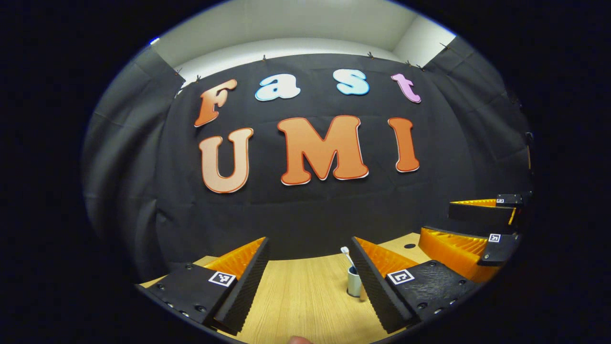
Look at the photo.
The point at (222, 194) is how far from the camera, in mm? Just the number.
574
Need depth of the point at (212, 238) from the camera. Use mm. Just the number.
554
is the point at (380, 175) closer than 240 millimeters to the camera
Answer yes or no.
no
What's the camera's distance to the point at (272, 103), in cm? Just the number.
59.5
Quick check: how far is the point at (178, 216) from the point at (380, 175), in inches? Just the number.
39.6
